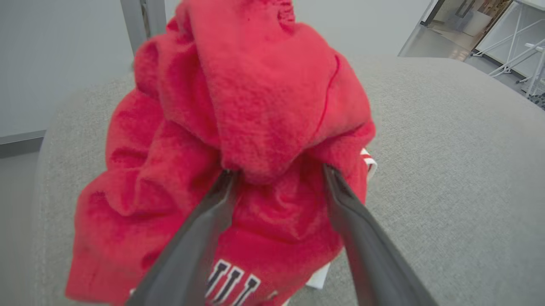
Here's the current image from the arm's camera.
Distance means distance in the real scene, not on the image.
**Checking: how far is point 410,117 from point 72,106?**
Approximately 15.9 in.

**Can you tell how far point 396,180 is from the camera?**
Approximately 7.8 in.

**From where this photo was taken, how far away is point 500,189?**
Approximately 8.5 in.

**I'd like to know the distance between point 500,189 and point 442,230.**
Approximately 4.6 in.

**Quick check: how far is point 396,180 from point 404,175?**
Approximately 0.6 in.

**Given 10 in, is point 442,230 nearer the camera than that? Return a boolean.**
True

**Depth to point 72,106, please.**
Approximately 8.6 in.

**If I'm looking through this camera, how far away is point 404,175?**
Approximately 8.1 in.

